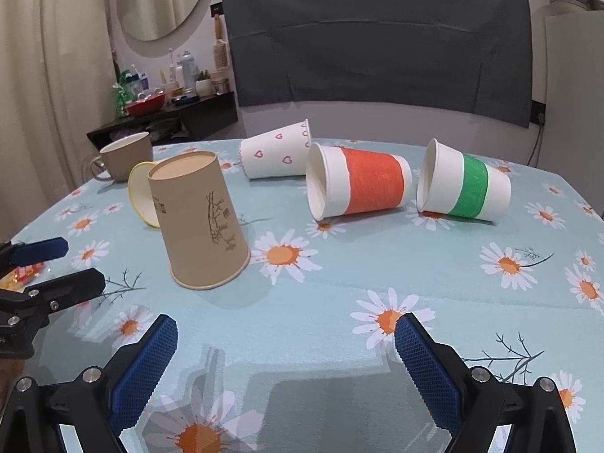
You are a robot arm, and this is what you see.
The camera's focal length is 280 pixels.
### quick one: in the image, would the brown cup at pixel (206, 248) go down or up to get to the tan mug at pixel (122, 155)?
Up

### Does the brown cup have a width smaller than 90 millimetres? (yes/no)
Yes

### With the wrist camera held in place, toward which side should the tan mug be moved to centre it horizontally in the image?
Right

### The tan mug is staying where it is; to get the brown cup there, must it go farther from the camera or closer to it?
Farther

